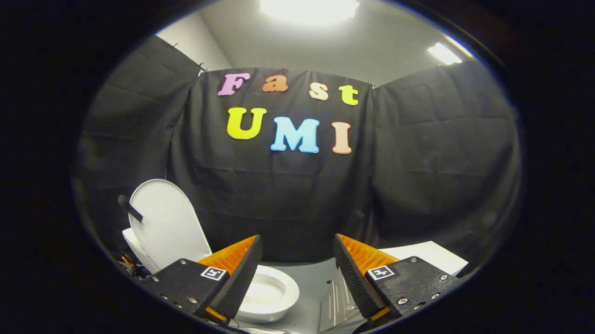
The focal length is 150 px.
Is the point at (189, 140) farther from the camera than the point at (315, 247), or is it the other way around?
Answer: the point at (315, 247)
How far away does the point at (309, 231) sit from the point where this was shot (centimetres)?
Answer: approximately 115.0 centimetres
From the camera, how far is the point at (221, 94) (centimetres)?
Answer: approximately 106.4 centimetres
Need depth of the point at (377, 123) from the camera. Report lengths in centimetres.
Answer: approximately 112.0 centimetres
